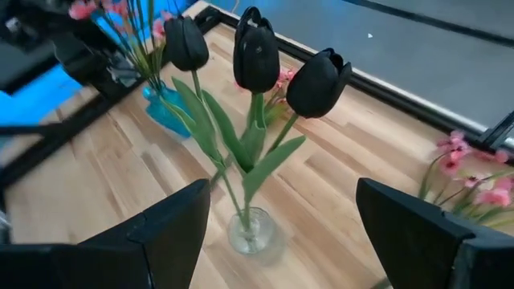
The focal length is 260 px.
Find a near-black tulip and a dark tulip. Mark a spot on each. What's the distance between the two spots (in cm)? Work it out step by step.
Near-black tulip: pixel (186, 45), depth ~ 21.7 cm
Dark tulip: pixel (320, 80), depth ~ 15.9 cm
Offset in the image plane ~ 10.7 cm
Depth offset = 21.7 - 15.9 = 5.8 cm
Straight-line distance = sqrt(offset in the image plane**2 + depth offset**2) = sqrt(10.7**2 + 5.8**2) = 12.2 cm
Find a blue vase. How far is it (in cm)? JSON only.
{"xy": [157, 111], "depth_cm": 50.3}
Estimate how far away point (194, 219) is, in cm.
8.9
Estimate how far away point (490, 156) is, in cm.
36.8
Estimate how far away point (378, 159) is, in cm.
43.4
